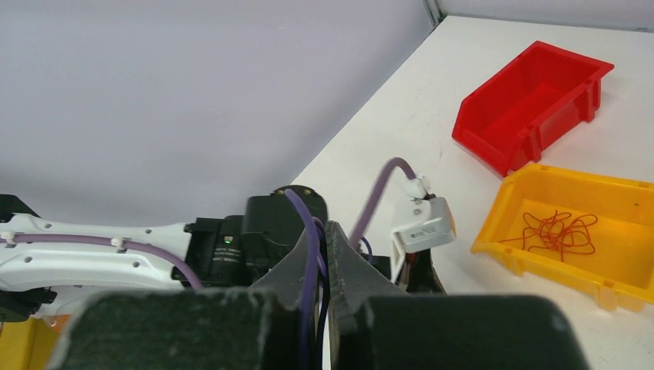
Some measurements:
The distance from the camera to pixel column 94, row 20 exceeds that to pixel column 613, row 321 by 17.0 cm.
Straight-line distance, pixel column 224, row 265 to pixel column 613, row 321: 40.5 cm.
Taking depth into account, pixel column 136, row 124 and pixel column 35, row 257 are 40.3 cm apart.
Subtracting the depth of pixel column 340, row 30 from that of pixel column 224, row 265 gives -43.8 cm.
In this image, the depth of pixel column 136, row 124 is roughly 61.9 cm.
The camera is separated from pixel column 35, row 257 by 27.5 cm.
